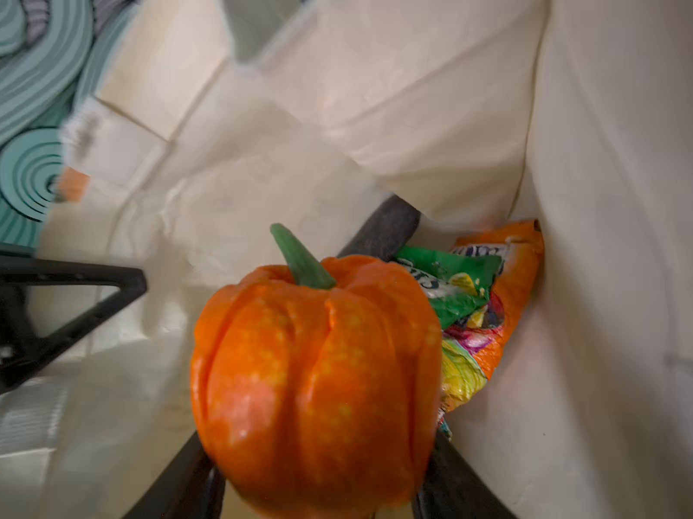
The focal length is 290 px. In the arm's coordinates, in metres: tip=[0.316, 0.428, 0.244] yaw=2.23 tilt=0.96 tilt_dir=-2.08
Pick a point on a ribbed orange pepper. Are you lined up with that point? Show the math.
Ribbed orange pepper: pixel (316, 366)
Where the gripper would land if lowered straight down: (311, 422)
Error right in the image ≈ 0.021 m
Error up in the image ≈ 0.014 m
Image right, in the arm's axes = (cos(yaw), sin(yaw)) = (cos(2.23), sin(2.23)) = (-0.612, 0.790)
Image up, in the arm's axes = (-sin(yaw), cos(yaw)) = (-0.790, -0.612)
Move = error right · image right + error up · image up = 0.021 · (-0.612, 0.790) + 0.014 · (-0.790, -0.612) = (-0.024, 0.008) m
Goal = tip + move = (0.316, 0.428) + (-0.024, 0.008) = (0.292, 0.436) m
Distance to move = √((-0.024)² + 0.008²) = 0.025 m
Lined up (within 0.02 m)? 0.025 ≥ 0.02, so no
